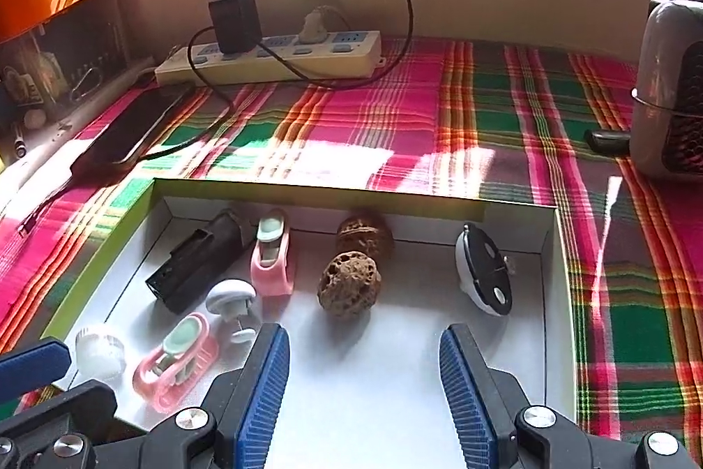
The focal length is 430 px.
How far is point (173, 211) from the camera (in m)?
0.270
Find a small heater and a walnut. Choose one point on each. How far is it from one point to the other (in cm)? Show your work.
Small heater: at (702, 86), depth ≈ 19.9 cm
Walnut: at (349, 281), depth ≈ 19.2 cm
Offset in the image plane ≈ 25.3 cm
Depth offset = 19.9 − 19.2 = 0.7 cm
Straight-line distance = √(offset in the image plane² + depth offset²) = √(25.3² + 0.7²) = 25.3 cm
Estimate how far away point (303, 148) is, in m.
0.321
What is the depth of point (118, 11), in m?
0.497
